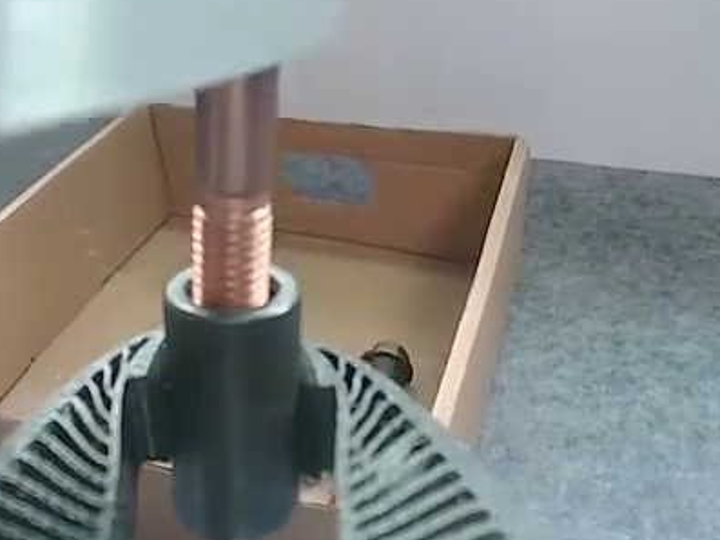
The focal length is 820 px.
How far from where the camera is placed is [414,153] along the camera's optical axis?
38.5 centimetres

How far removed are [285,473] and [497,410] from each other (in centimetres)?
22.5

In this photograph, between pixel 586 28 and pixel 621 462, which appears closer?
pixel 621 462

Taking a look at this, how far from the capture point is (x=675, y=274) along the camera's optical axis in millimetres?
395

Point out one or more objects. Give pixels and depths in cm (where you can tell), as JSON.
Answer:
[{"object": "black sleeve", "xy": [229, 414], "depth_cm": 10.9}, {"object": "box", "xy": [486, 258]}, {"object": "bolt", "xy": [229, 243], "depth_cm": 10.4}]

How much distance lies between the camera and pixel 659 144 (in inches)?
17.87

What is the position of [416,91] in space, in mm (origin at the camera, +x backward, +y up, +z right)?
(-481, 105, 33)

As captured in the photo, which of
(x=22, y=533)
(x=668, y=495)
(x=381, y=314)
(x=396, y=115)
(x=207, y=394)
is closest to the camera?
(x=22, y=533)

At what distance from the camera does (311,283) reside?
16.08 inches

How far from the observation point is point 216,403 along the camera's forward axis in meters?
0.11

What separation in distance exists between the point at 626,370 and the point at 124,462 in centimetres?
28.1

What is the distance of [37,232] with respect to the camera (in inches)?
13.76

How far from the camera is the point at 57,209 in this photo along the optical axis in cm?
36.0

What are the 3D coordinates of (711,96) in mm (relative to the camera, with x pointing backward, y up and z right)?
(-429, 89, 180)

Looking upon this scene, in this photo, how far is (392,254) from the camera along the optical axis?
0.42 metres

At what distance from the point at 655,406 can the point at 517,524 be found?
257 millimetres

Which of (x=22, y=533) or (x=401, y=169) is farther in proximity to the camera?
(x=401, y=169)

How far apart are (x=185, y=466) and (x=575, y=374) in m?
0.26
